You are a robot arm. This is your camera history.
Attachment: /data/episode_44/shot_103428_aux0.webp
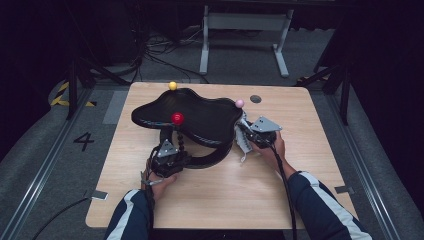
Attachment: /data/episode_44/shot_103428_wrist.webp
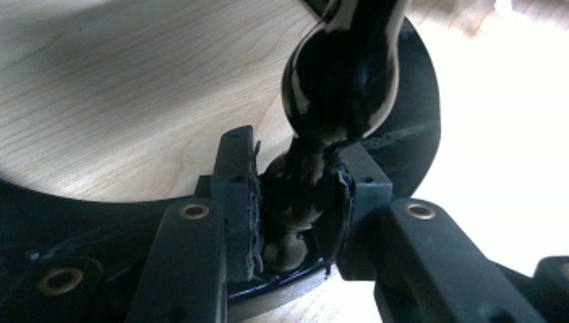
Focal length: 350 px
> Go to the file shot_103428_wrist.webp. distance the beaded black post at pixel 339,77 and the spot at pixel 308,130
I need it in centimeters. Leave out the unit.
1.3
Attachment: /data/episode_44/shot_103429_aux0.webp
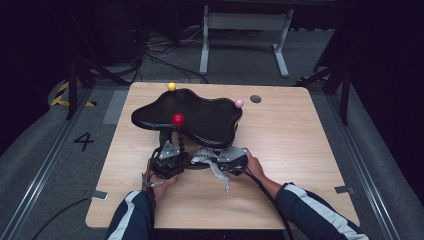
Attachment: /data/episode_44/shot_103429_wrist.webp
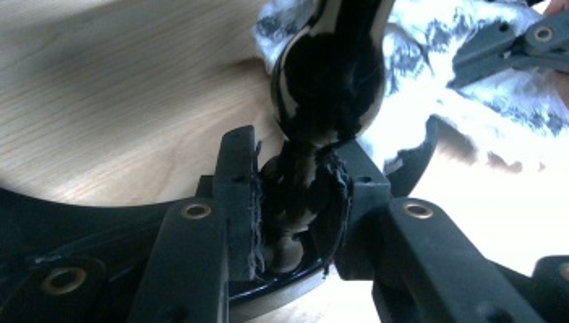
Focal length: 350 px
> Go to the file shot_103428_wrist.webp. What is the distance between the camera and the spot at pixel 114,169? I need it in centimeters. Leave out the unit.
12.9
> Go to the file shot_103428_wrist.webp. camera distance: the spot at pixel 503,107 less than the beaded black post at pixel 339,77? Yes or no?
no
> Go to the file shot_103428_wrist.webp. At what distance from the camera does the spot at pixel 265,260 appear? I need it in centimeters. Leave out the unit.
9.6
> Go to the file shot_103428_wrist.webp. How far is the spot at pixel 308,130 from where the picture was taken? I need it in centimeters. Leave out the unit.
7.0
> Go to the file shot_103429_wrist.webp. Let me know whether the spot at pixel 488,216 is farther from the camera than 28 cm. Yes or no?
no
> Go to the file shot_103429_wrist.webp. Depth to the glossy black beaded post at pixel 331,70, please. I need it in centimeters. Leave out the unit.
6.5
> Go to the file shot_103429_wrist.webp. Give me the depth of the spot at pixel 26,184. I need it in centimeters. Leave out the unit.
12.0
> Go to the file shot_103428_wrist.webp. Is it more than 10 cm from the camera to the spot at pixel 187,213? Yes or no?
no
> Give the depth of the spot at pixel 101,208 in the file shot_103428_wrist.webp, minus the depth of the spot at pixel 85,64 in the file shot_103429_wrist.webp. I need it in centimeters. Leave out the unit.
-6.1
